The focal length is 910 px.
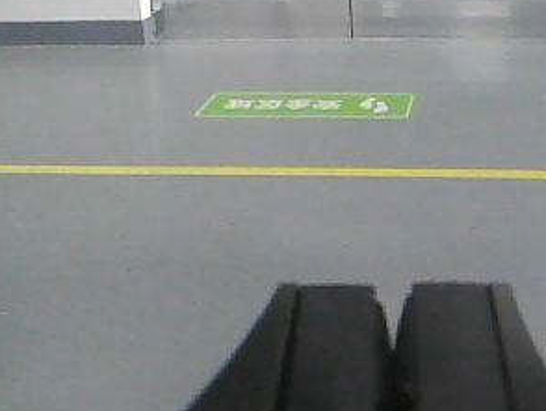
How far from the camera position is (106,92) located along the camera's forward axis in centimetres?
341.9

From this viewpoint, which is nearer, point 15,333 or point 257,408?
point 257,408

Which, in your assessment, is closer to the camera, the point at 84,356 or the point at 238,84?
the point at 84,356

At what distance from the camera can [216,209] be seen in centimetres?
240.6

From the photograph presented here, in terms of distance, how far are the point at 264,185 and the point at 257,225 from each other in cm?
24.3

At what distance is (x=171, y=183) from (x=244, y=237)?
41.3 cm

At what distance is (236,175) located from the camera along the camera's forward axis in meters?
2.598

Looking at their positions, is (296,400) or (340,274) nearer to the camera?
(296,400)

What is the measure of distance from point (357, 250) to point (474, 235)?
0.280 meters

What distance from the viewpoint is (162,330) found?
1899mm

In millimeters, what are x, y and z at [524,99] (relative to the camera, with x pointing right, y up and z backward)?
(845, 350, -3029)

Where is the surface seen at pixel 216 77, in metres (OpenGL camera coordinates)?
(-0.215, 0.483, -3.504)

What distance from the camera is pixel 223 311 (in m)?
1.939

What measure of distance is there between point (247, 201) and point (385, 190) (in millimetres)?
359

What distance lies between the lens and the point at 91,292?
2.061 meters

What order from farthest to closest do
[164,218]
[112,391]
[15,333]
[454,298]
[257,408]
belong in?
[164,218]
[15,333]
[112,391]
[454,298]
[257,408]

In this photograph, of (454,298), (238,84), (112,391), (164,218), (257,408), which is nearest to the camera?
(257,408)

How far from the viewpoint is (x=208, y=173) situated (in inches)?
103.45

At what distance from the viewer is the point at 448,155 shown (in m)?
2.617

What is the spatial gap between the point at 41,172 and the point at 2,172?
113 mm

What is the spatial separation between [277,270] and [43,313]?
0.485 metres

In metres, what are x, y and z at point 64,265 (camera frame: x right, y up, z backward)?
(-0.463, -0.127, -2.184)

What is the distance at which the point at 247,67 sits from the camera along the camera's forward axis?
3586 millimetres
